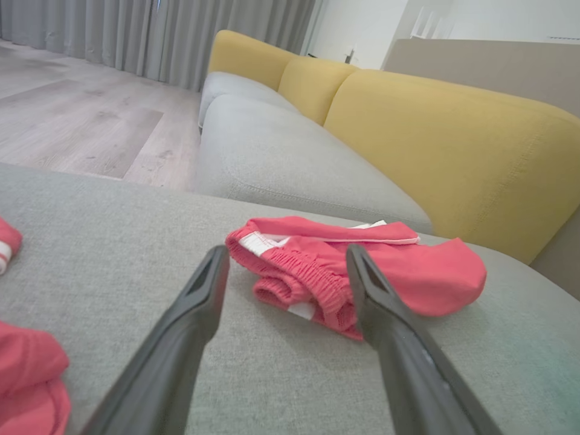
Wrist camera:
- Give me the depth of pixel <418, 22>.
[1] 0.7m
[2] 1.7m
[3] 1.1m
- 2
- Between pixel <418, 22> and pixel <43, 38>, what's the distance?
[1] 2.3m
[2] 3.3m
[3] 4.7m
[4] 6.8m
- 2
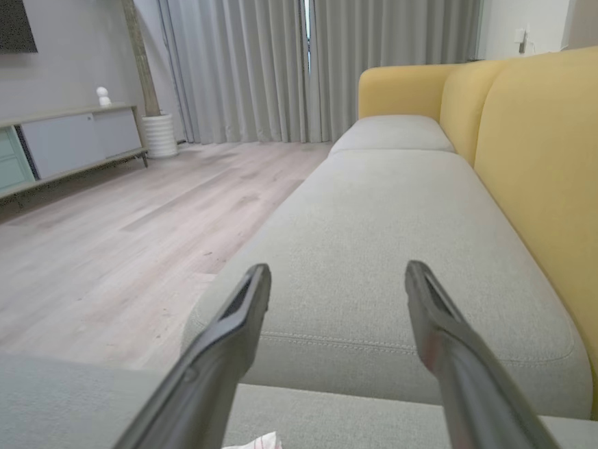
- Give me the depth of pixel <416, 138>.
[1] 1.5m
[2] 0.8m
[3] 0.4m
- 1
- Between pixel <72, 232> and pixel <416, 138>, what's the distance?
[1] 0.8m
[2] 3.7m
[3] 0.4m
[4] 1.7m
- 4
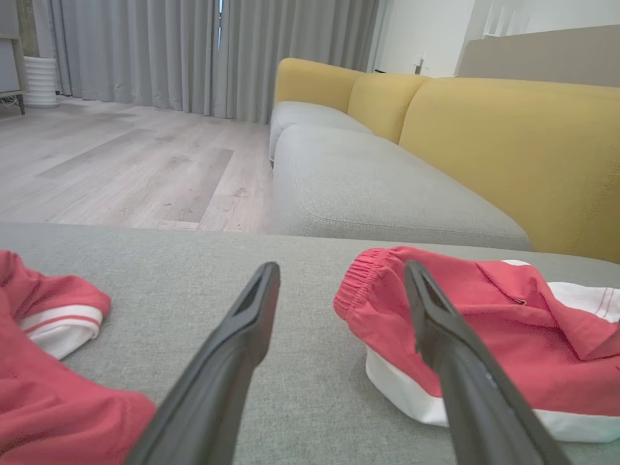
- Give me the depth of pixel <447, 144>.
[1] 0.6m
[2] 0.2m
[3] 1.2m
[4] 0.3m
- 3
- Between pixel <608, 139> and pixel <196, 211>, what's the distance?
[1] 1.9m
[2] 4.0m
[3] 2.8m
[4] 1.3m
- 4
